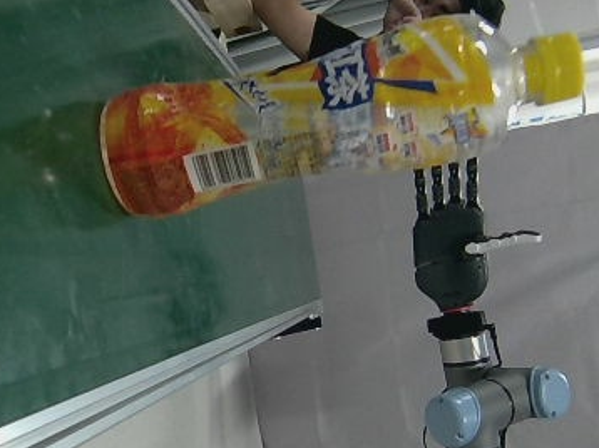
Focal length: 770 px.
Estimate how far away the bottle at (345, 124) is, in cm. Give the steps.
Physical size ~ 5.4 cm
Edges: (331, 52), (354, 168)
Size in pixels = sqrt((354 - 331)**2 + (168 - 52)**2) = 118 px
Depth = focal length * physical size / size in pixels = 770 * 5.4 / 118 = 35.2 cm
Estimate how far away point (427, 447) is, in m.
1.546
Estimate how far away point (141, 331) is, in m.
0.380
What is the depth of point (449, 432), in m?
1.060
